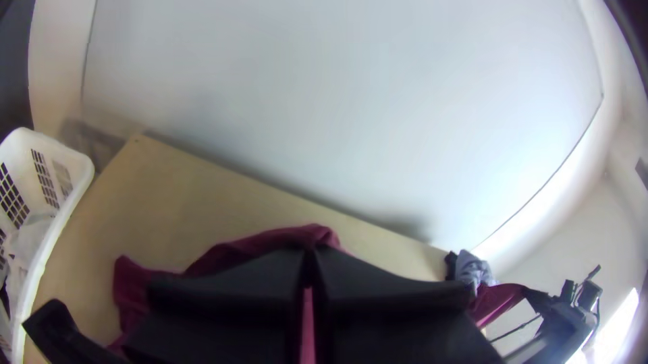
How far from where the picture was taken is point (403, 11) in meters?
0.36

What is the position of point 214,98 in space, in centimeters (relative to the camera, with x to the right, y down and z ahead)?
(-22.8, -21.6, 50.8)

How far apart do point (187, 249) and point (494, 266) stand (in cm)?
183.5

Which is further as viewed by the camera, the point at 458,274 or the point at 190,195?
the point at 458,274

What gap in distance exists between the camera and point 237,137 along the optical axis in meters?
0.58

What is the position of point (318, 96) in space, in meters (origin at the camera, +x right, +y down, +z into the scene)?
(0.025, -0.209, 0.514)

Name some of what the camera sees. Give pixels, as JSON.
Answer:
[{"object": "white basket", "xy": [75, 176]}]

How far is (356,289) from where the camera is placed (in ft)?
0.16

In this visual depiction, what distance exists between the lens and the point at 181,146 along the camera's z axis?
0.60 metres

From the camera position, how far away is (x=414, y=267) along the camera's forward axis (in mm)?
608

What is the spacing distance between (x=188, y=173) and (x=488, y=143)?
33.61 inches

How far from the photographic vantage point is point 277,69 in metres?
0.47

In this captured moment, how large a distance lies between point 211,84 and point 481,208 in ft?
3.52

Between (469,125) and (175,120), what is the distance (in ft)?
2.72

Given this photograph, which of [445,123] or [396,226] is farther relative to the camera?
[396,226]

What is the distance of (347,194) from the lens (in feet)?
2.38

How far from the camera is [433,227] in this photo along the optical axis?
33.80 inches

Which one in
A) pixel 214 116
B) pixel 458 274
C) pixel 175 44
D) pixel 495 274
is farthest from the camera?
pixel 495 274
